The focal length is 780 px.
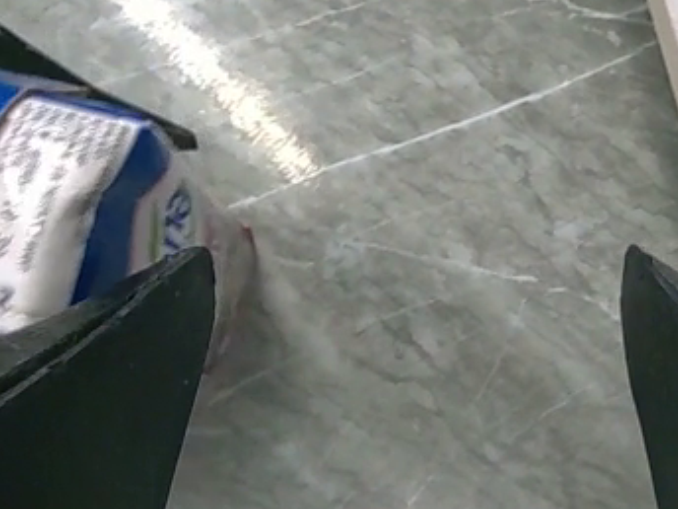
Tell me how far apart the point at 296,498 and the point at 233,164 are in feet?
0.497

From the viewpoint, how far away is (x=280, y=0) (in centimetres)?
38.0

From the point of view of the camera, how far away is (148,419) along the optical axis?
126 millimetres

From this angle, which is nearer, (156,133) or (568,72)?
(156,133)

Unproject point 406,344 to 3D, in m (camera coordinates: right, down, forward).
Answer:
(0.032, 0.041, 0.362)

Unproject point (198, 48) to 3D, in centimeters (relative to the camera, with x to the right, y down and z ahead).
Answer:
(-6.7, -10.0, 37.6)

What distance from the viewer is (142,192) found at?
156 mm

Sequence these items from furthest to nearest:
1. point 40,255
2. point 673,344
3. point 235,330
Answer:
point 235,330, point 40,255, point 673,344

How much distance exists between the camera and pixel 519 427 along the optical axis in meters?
0.359

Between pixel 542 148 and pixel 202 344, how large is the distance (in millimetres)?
266

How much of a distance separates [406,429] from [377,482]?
2.6cm

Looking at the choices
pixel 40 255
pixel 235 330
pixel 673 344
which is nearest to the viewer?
pixel 673 344

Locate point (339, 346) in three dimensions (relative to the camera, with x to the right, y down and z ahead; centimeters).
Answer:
(0.1, 4.1, 36.1)

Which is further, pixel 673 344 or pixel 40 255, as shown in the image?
pixel 40 255

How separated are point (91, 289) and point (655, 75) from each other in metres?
0.327

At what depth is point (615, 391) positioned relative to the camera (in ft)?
1.184

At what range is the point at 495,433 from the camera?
14.09 inches

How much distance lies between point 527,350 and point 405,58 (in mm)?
154

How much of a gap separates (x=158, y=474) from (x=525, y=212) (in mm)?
272

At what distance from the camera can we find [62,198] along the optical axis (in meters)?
0.138

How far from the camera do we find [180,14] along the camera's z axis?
0.378 meters

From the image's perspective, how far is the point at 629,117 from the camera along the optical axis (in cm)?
37.7

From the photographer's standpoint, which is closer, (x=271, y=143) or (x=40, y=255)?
(x=40, y=255)
